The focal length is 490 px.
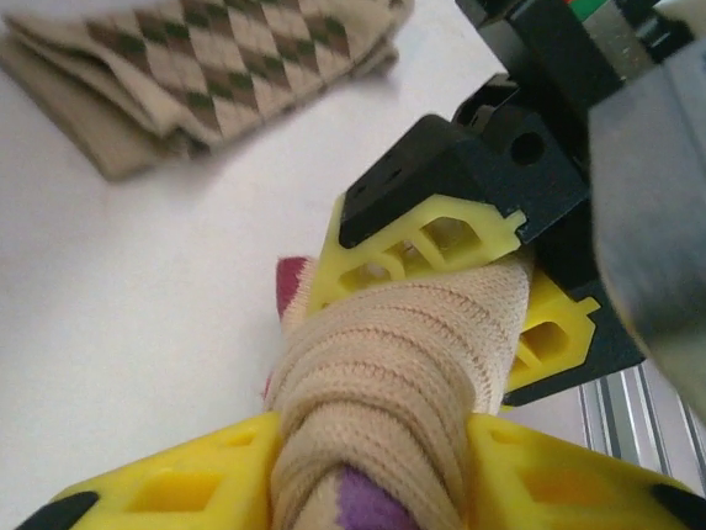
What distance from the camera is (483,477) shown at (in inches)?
2.81

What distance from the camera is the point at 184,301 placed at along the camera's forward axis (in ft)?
0.543

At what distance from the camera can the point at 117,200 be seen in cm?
17.5

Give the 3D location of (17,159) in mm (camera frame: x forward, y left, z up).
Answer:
(167, 115, 36)

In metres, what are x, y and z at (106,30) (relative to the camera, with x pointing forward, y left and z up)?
(0.206, 0.105, 0.100)

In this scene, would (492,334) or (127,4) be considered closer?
(492,334)

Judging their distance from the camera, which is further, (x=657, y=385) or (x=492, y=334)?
(x=657, y=385)

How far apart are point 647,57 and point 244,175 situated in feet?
0.521

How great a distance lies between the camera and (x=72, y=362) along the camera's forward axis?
0.463 feet

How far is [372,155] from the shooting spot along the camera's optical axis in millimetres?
250

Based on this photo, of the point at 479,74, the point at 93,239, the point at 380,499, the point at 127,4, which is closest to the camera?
the point at 380,499

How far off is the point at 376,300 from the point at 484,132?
0.040 meters

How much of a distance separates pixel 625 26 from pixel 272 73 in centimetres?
18.9

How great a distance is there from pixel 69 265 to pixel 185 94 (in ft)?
0.295

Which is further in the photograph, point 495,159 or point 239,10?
point 239,10

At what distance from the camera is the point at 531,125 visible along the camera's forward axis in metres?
0.086

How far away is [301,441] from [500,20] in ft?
0.251

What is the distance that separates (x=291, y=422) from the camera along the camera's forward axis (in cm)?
7.9

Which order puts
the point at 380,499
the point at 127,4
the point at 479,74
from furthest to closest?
the point at 479,74 > the point at 127,4 > the point at 380,499

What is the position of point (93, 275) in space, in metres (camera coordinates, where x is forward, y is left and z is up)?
(0.157, 0.084, -0.003)

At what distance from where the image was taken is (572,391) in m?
0.222

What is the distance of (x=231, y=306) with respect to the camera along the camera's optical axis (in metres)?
0.172

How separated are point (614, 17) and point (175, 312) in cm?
14.4
